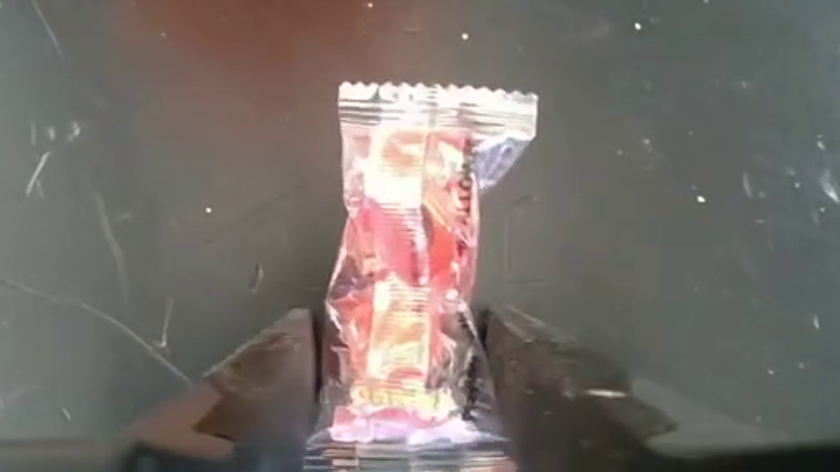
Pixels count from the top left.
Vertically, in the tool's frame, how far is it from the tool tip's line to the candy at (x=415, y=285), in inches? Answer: up: 0.5 inches
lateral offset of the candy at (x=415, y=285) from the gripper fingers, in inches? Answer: right: 0.1 inches
